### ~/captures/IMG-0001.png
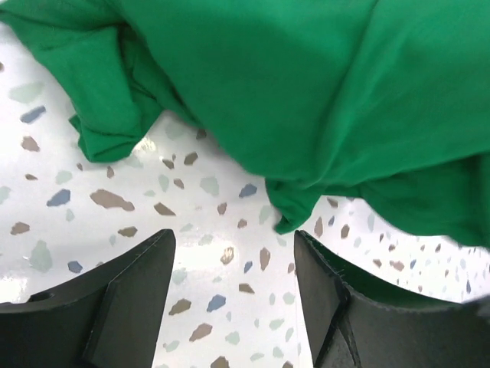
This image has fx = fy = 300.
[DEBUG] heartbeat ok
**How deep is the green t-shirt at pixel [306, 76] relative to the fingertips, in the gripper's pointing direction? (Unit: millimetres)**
58

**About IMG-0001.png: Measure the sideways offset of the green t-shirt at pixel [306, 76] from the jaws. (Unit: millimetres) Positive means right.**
+37

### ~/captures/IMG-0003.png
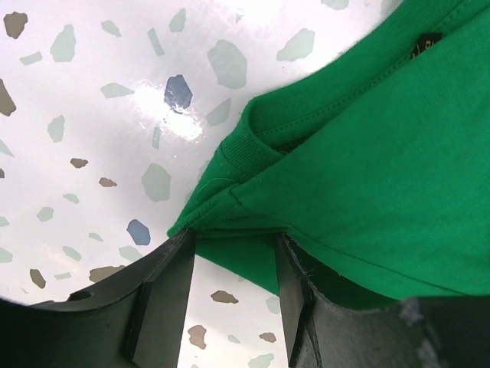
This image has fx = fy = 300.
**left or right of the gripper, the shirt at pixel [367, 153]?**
right

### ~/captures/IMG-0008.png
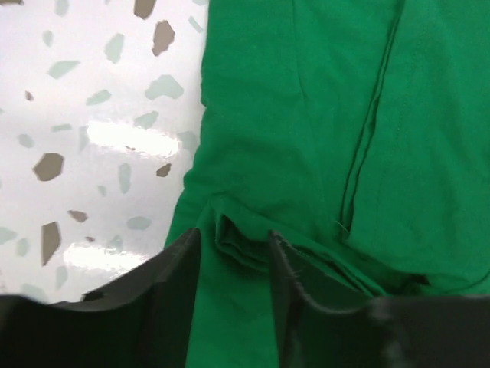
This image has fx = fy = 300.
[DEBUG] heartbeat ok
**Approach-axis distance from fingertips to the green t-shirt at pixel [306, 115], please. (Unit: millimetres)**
67

